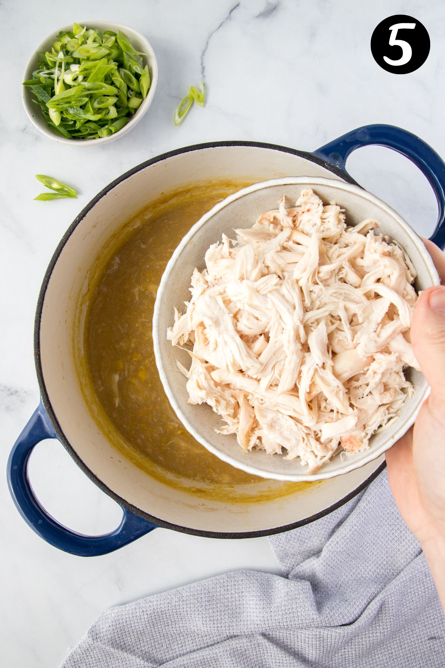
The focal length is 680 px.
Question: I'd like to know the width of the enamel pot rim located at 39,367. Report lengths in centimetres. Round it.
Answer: about 23 cm

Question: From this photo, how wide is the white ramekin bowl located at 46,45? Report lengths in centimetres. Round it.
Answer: about 9 cm

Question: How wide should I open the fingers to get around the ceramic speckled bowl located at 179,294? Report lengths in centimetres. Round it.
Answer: about 18 cm

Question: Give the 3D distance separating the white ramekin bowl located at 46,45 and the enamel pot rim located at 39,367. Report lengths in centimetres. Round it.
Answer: about 22 cm

